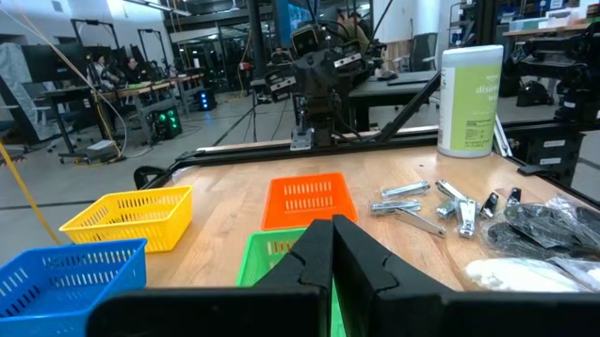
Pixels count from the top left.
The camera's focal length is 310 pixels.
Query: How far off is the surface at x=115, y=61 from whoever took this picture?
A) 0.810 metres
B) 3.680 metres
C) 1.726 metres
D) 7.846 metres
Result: B)
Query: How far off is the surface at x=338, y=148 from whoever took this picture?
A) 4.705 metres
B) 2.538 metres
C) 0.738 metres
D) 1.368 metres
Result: C)
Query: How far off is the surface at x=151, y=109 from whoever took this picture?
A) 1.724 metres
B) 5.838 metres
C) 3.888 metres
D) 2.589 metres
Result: C)
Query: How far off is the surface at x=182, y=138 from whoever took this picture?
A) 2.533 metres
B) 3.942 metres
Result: B)
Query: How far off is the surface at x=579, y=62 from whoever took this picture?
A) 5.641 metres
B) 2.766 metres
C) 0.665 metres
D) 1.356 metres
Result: C)
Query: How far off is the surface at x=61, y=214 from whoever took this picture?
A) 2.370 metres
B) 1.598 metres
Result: A)
